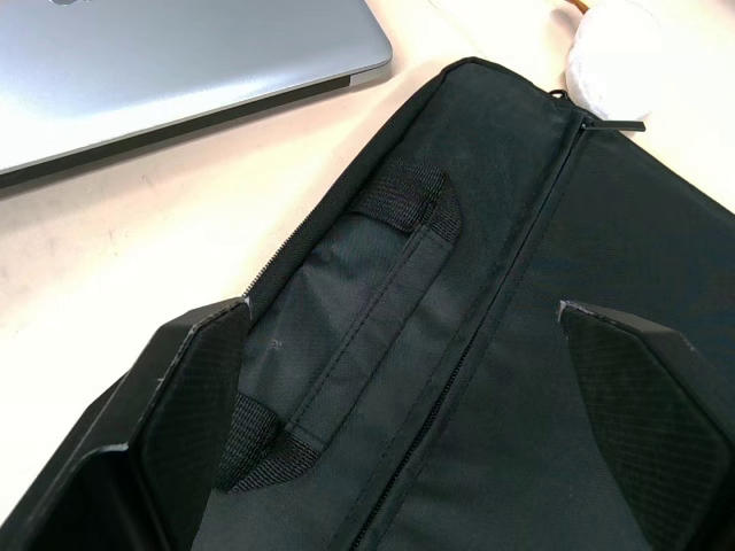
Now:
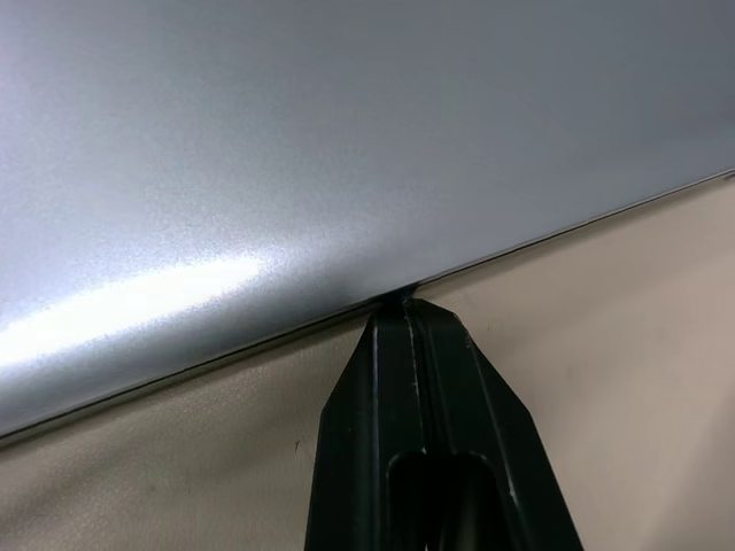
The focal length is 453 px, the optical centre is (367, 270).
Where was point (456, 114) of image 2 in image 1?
[179, 56]
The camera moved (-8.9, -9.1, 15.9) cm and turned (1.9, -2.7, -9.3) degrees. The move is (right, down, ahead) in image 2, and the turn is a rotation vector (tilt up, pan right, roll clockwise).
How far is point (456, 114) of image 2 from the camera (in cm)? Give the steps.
In image 1: (179, 56)
Lens distortion: small
Without the rotation = (179, 56) rotated by (-1.9, 2.7, 9.3) degrees = (241, 53)
Shift in x = 241 - 456 = -215 px
Pixels from centre = 241 - 367 = -126 px
Depth = (focal length × move right - pixels from centre × move ahead) / shift = (453 × (-8.9) - (-126) × 15.9) / (-215) = (-4031.7 - (-2003.4)) / (-215) = -2028.3 / (-215) = 9.4 cm
